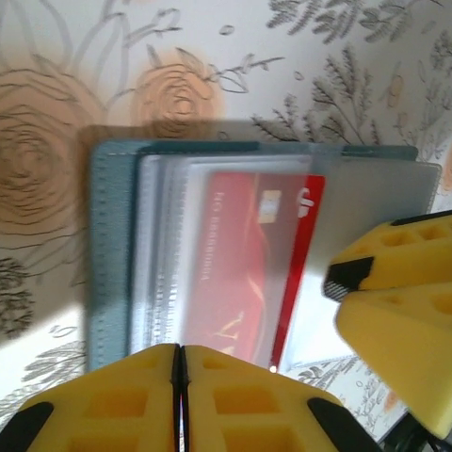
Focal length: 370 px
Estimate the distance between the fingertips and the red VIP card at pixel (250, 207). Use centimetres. about 5.0 cm
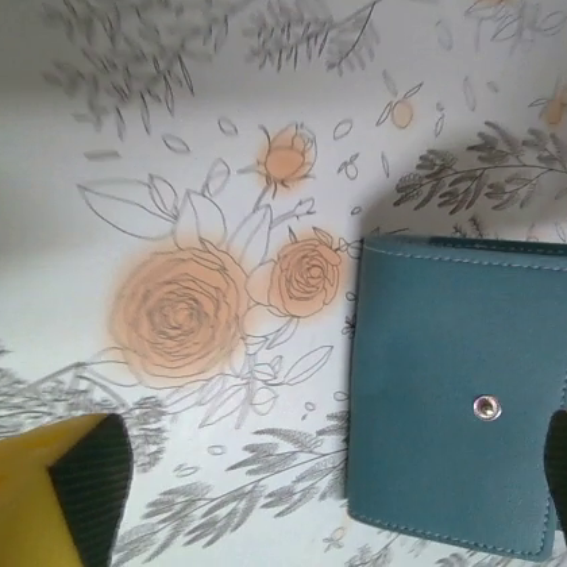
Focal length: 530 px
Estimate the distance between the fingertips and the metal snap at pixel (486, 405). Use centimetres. about 9.4 cm
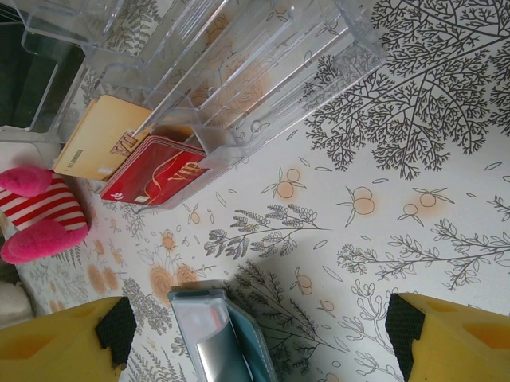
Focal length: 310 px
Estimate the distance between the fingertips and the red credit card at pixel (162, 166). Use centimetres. about 13.0 cm
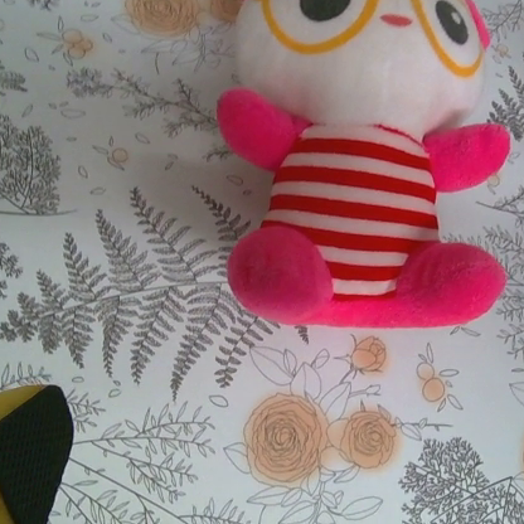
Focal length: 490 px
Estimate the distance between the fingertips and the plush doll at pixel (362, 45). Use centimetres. about 15.5 cm
